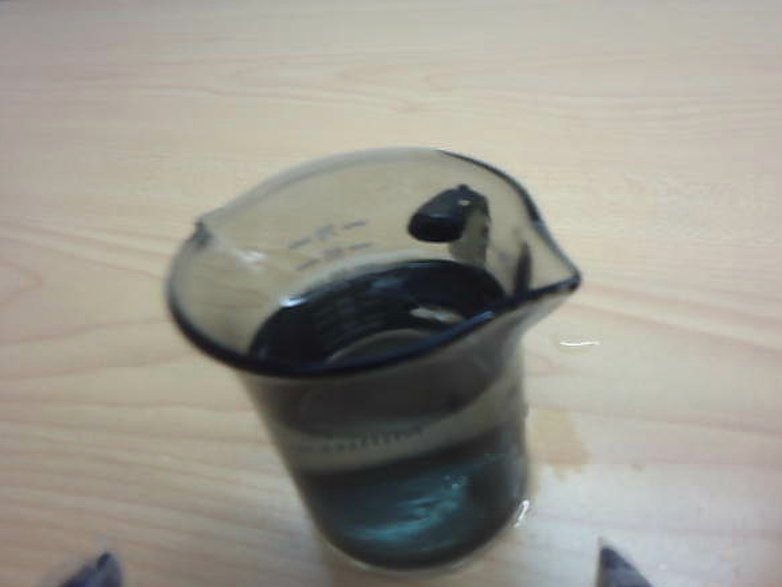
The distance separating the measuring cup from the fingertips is 5.5 cm.
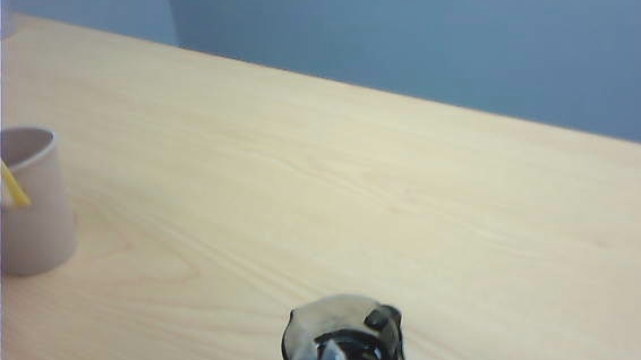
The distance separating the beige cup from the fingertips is 35.7 cm.
